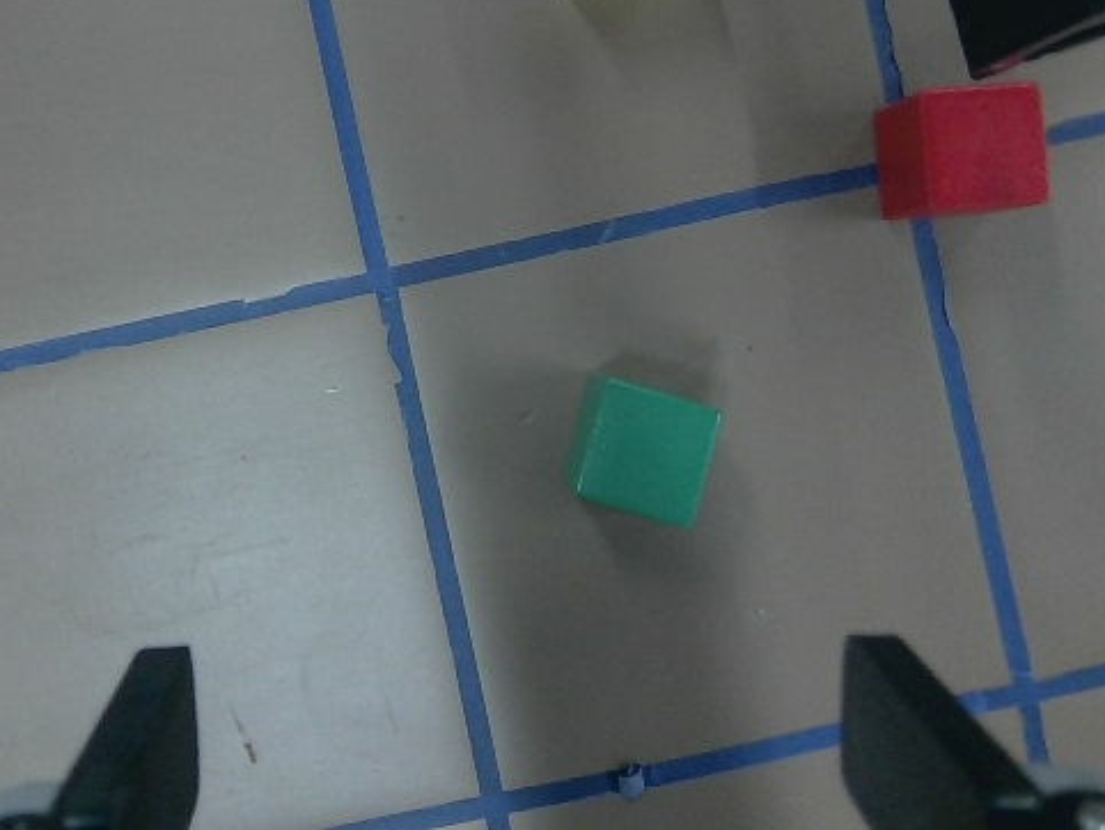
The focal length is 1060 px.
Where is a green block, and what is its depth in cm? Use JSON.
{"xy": [643, 441], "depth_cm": 42.1}
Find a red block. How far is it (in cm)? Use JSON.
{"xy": [959, 152], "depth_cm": 42.2}
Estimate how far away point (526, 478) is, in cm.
47.3
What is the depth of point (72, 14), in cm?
47.9
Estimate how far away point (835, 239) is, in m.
0.473
